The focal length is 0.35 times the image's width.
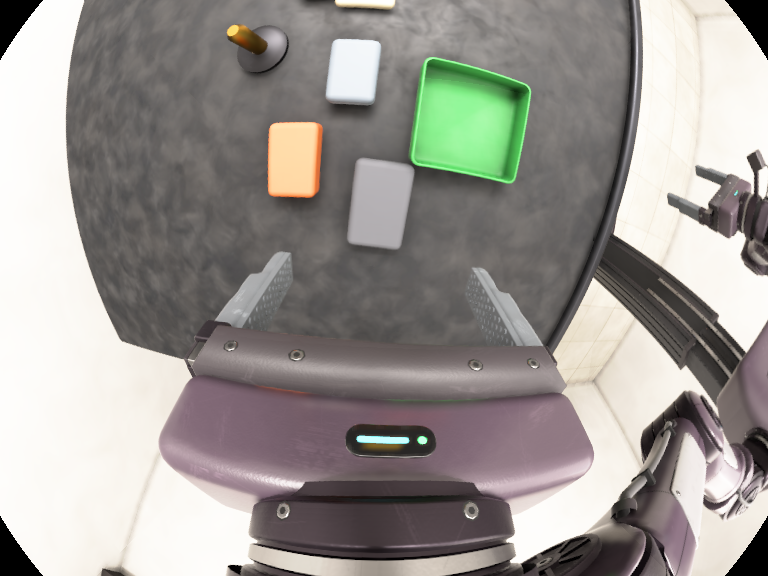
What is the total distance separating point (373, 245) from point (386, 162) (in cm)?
10.5

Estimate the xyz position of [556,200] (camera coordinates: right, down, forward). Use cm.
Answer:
(25.3, -12.8, 32.5)

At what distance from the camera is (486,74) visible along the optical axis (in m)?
0.22

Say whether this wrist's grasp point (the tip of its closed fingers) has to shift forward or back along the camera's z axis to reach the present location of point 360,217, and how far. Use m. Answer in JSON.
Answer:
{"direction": "forward", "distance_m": 0.152}

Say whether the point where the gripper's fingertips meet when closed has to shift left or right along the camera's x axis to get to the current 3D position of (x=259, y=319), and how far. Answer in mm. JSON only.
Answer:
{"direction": "left", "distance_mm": 54}

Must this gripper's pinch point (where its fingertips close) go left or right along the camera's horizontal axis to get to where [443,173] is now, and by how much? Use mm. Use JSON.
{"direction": "right", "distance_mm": 77}

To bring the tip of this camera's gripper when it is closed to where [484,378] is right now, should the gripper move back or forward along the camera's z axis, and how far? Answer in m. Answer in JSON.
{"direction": "back", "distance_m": 0.096}

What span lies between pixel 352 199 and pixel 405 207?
0.209 ft

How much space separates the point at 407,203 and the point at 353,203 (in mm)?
64

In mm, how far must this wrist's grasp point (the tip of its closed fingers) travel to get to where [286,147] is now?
206

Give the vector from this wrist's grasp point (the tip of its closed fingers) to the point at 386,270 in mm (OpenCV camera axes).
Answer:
(5, -16, 219)

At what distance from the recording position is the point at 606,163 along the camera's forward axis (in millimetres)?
286

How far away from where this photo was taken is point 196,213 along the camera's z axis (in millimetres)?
325

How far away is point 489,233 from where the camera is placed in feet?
1.16

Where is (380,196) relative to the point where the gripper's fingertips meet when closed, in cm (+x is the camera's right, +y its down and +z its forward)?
(-0.2, -9.8, 13.9)

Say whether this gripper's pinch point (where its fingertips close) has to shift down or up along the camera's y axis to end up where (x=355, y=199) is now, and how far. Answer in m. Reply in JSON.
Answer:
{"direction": "up", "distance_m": 0.095}

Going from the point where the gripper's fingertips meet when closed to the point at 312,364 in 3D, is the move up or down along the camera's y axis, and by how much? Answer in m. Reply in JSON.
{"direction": "down", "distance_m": 0.029}

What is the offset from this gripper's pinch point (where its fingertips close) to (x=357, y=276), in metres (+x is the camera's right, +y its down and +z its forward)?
(-0.036, -0.008, 0.224)

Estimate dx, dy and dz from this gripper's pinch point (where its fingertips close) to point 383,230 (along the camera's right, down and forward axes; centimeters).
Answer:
(0.1, -6.1, 16.1)

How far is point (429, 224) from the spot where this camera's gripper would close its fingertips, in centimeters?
20.9
